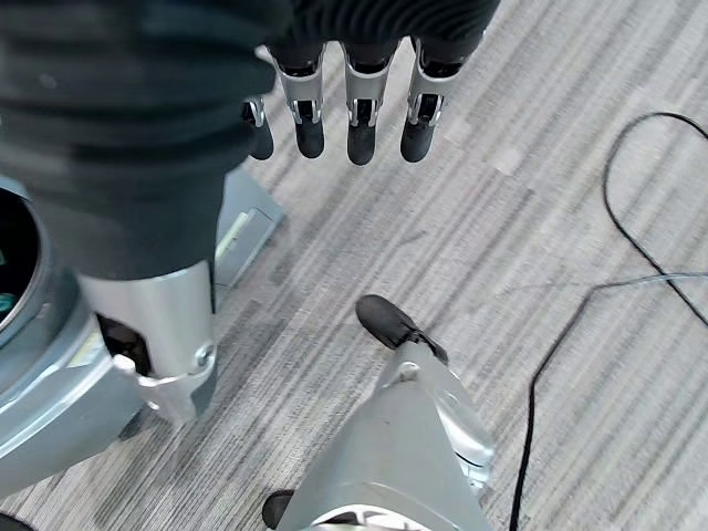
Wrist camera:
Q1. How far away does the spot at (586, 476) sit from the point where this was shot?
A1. 58.9 centimeters

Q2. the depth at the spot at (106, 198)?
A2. 4.8 centimeters

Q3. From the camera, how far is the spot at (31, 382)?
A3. 33.1 centimeters

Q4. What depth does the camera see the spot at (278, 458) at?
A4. 61.1 centimeters

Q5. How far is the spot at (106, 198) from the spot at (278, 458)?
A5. 65.2 centimeters

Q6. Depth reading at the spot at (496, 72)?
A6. 68.2 centimeters

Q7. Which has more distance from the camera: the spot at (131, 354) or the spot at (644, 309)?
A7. The spot at (644, 309)

